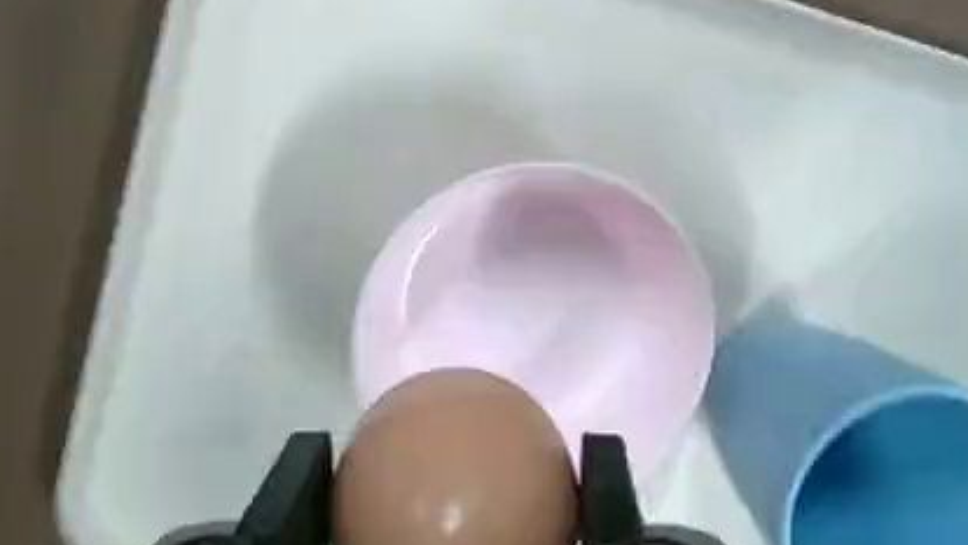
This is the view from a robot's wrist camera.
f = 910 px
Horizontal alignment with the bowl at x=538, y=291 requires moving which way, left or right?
right
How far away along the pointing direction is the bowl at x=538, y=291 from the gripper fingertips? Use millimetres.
170
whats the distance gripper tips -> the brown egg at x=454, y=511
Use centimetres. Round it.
3
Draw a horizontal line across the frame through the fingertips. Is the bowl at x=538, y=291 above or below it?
above
